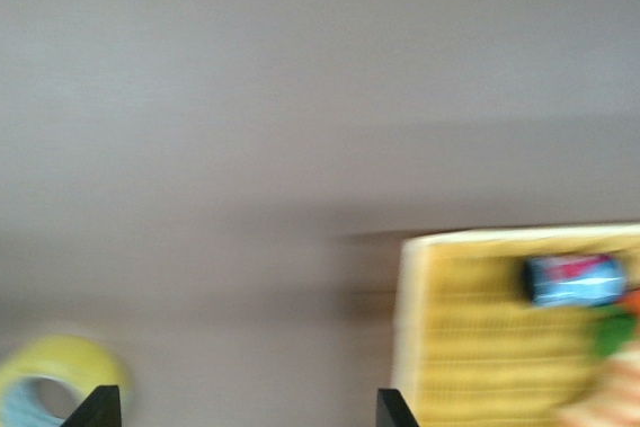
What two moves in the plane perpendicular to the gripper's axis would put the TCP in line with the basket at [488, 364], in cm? 21.9 centimetres right; 9.6 centimetres down
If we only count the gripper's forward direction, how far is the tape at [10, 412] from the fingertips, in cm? 21.6 centimetres
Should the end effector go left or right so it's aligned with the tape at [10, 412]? left
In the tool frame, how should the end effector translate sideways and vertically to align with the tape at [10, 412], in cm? 23.3 centimetres left; 12.3 centimetres down
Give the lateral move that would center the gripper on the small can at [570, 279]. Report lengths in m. 0.258 metres right
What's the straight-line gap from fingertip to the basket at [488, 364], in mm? 351 millimetres
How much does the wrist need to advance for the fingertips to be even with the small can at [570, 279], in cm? 20.3 centimetres
